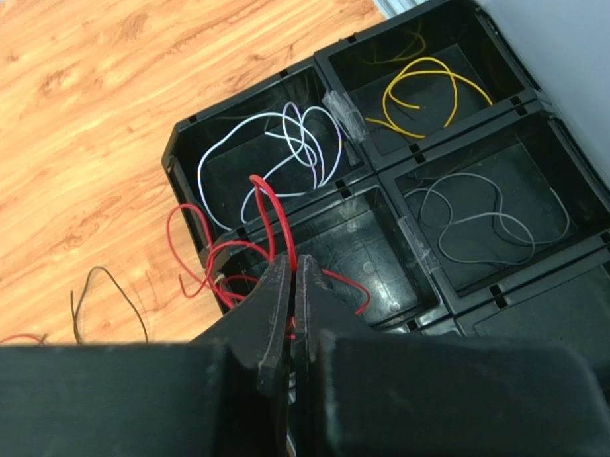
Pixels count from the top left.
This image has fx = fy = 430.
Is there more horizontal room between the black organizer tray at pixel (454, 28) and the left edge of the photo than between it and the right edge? yes
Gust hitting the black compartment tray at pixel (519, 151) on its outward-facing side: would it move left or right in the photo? left
